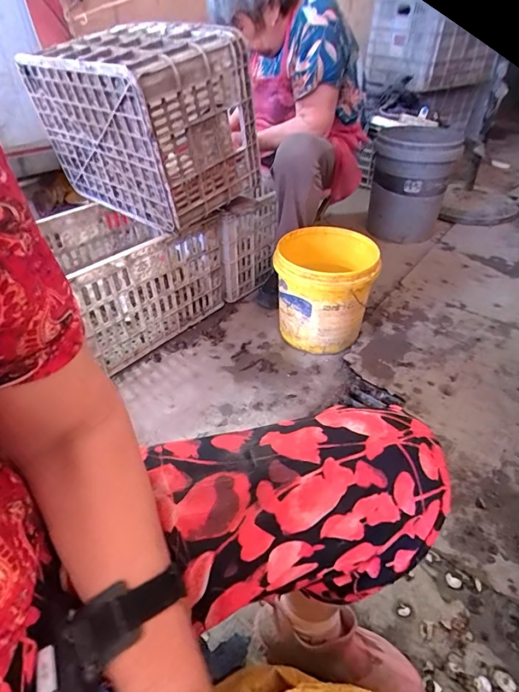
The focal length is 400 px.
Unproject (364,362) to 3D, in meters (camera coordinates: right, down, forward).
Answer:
(0.280, 0.043, 1.062)

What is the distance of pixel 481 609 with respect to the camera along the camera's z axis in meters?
0.628

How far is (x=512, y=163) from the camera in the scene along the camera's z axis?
1876 mm

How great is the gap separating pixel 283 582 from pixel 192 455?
0.119 meters

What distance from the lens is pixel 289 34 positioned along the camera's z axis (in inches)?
47.06

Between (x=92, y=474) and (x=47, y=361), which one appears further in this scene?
(x=92, y=474)

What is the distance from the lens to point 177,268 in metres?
1.112

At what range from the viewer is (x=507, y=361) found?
1099mm

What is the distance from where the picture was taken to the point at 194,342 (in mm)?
1171

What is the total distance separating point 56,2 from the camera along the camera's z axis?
1491 millimetres

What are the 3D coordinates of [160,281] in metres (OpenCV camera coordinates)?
(-0.266, -0.174, 1.072)

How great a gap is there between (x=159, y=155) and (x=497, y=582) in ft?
3.297

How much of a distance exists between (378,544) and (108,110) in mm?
950

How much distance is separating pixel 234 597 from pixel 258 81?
4.796 feet

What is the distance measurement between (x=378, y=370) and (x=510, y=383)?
32.2 cm

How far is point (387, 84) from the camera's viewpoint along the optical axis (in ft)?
7.293

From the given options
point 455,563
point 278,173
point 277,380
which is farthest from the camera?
point 278,173

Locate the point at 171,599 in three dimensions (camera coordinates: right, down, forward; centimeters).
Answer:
(-5.6, 16.0, 25.3)

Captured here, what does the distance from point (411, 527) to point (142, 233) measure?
4.315 ft

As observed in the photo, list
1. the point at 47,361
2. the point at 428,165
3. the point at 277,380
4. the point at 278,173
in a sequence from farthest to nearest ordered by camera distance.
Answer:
the point at 428,165 > the point at 278,173 > the point at 277,380 > the point at 47,361

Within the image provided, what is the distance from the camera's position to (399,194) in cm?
154.7

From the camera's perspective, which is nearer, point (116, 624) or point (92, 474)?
point (116, 624)

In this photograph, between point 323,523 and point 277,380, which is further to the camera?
point 277,380
